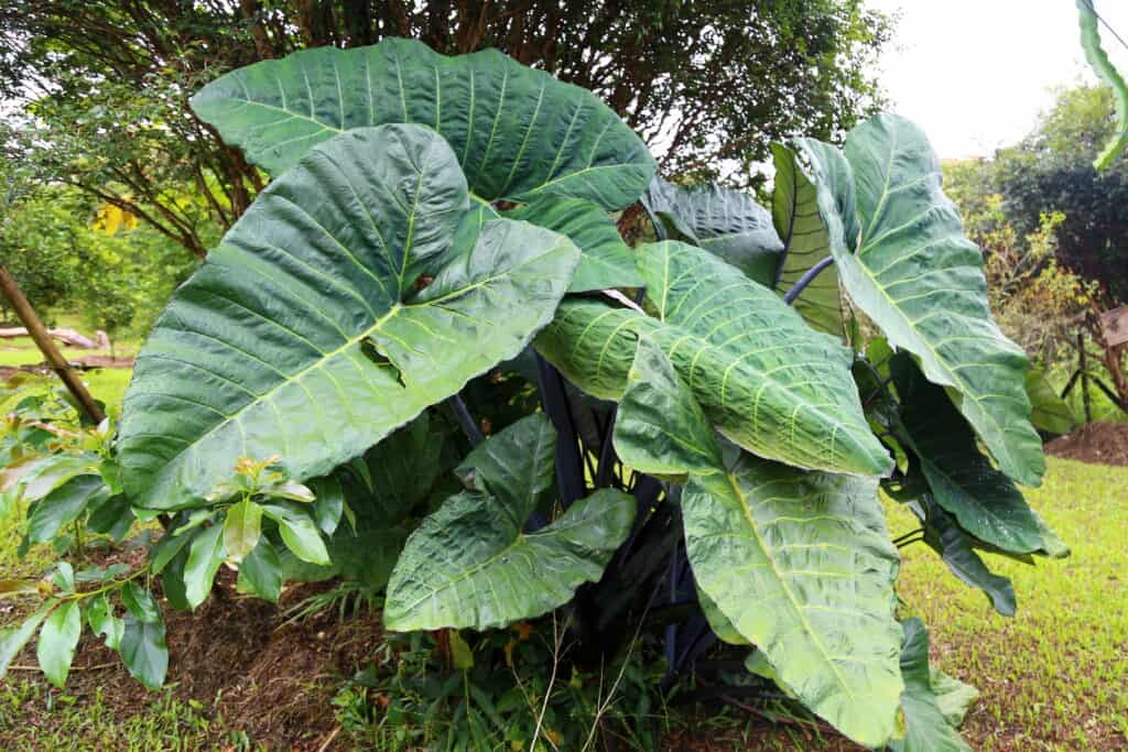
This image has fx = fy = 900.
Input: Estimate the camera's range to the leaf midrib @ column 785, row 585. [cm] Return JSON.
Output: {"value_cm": 143}
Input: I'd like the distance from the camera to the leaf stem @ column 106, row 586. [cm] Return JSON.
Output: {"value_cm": 145}
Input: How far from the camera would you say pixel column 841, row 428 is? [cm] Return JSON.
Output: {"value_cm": 142}
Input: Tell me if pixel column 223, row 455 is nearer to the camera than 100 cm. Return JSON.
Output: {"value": false}
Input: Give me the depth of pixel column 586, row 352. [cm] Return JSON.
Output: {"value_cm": 163}
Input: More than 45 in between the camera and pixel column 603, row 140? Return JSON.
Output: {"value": true}
